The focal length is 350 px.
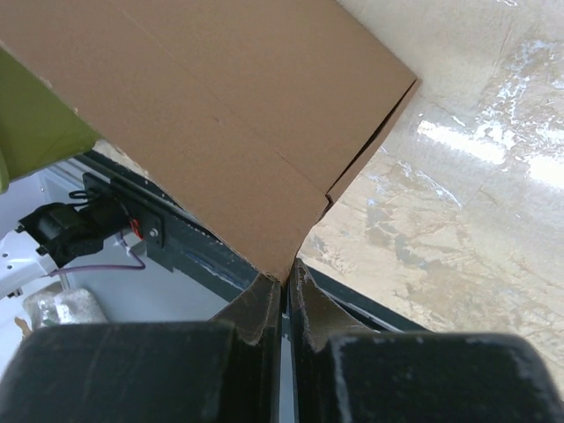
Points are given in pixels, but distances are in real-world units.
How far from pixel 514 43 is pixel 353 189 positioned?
0.581 feet

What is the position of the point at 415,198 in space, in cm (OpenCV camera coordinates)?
(12.1, -1.7, 33.0)

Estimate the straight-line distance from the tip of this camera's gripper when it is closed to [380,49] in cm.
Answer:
20.2

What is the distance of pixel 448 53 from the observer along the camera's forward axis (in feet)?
0.861

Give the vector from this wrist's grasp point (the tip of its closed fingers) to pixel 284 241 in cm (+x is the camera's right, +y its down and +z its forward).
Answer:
(0.0, -0.9, -1.6)

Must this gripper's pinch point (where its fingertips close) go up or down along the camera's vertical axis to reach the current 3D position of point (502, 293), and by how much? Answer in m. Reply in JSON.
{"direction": "down", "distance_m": 0.056}

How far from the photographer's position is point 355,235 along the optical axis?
38.6 cm

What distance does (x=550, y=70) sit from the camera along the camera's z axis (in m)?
0.236

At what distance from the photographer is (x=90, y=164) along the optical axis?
2.008 feet

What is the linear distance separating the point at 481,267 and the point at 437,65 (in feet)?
0.618

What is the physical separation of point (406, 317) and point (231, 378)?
0.404m

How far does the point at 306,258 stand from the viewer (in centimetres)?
44.2

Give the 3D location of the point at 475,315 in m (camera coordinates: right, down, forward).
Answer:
(0.192, 0.102, 0.354)

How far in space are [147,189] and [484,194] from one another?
47.6 cm

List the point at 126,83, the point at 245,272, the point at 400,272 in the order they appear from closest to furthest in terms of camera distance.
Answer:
the point at 126,83, the point at 400,272, the point at 245,272

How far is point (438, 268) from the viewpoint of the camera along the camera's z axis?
351mm

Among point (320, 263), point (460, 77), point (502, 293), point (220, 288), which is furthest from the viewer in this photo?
point (220, 288)

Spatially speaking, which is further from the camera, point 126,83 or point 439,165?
point 439,165

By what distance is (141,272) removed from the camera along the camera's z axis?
27.10 inches

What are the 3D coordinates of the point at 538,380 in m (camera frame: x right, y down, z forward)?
(0.022, 0.015, 0.031)

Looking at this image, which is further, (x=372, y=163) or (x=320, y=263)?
(x=320, y=263)

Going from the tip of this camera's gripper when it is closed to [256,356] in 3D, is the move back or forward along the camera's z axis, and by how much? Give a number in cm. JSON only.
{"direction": "back", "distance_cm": 10.1}

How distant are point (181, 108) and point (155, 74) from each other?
0.061 ft

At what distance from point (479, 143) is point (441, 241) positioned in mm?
101

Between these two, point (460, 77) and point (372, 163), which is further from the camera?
point (372, 163)

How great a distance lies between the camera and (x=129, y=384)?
0.030 metres

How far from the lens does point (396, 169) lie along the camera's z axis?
32.7 centimetres
